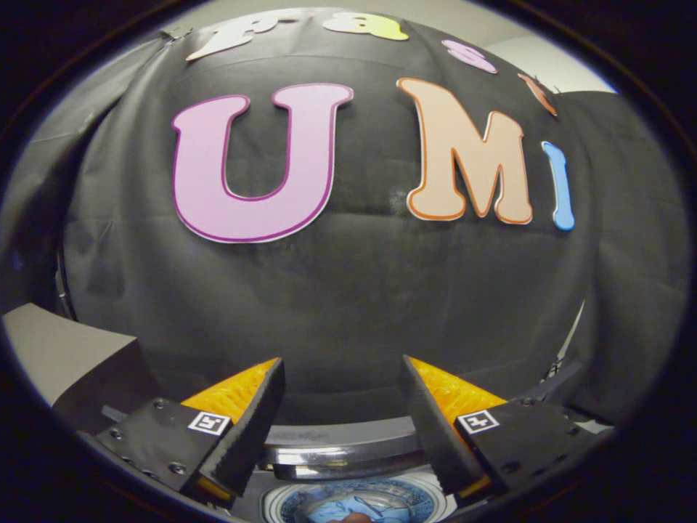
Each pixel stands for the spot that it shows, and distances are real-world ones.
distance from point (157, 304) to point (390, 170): 45 cm
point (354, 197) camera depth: 31 cm
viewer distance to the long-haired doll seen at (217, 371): not in view
